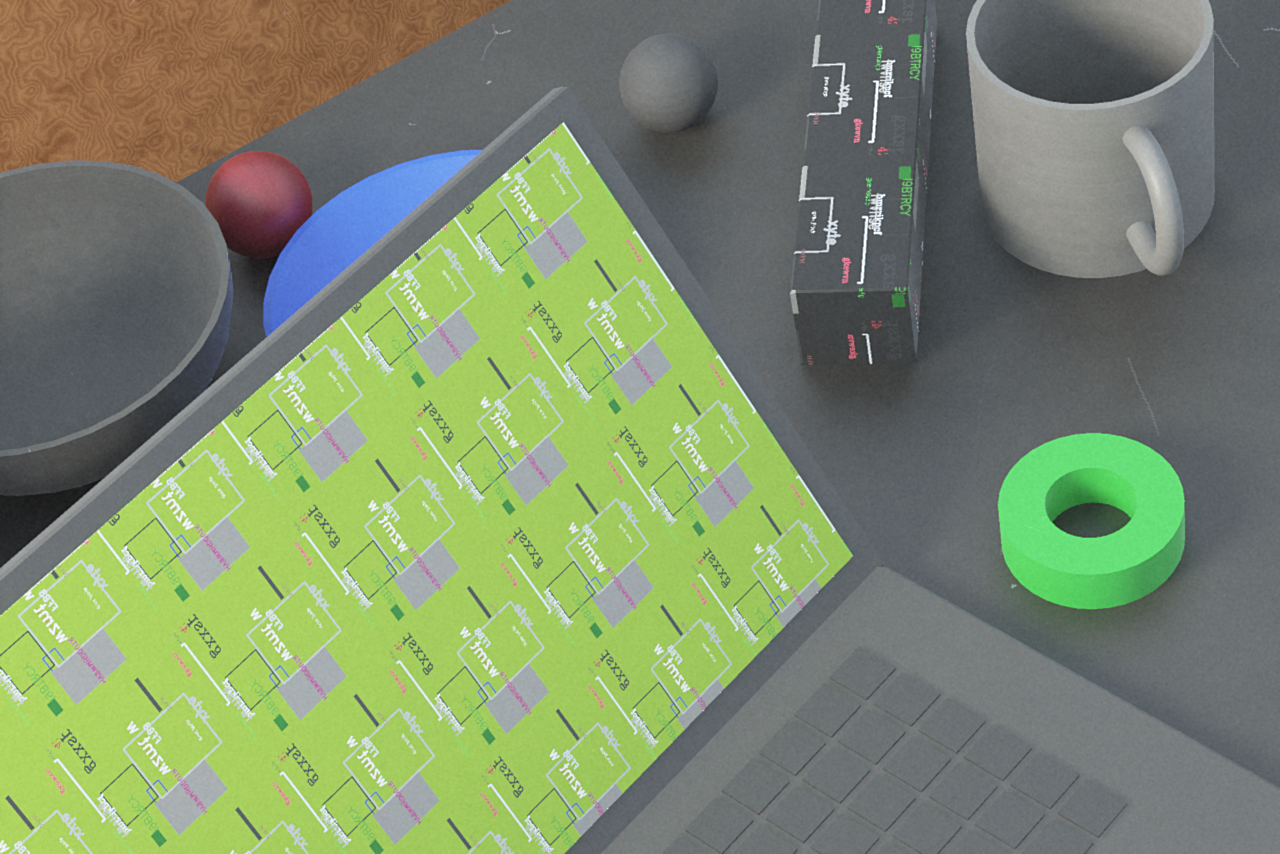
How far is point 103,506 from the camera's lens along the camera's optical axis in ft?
3.027

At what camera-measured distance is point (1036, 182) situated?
1142 mm

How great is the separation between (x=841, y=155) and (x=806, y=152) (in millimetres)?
14

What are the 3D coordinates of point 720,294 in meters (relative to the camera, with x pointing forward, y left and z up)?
(1.193, -0.031, 0.051)

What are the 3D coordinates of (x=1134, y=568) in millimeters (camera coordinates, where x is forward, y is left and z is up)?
(1053, -169, -48)

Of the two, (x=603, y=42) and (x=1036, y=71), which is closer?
(x=1036, y=71)

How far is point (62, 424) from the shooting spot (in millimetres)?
1192

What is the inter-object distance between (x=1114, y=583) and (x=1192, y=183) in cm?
18.0

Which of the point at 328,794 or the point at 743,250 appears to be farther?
the point at 743,250

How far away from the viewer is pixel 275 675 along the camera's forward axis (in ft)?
3.121

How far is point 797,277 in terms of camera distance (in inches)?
44.73

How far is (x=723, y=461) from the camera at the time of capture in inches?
41.05

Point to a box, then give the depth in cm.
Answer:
(864, 183), 116.4 cm

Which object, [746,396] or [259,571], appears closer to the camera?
[259,571]

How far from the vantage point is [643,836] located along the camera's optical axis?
3.333 ft

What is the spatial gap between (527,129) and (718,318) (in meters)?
0.095

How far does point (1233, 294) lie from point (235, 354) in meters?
0.385

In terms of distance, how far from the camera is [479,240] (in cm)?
99.4
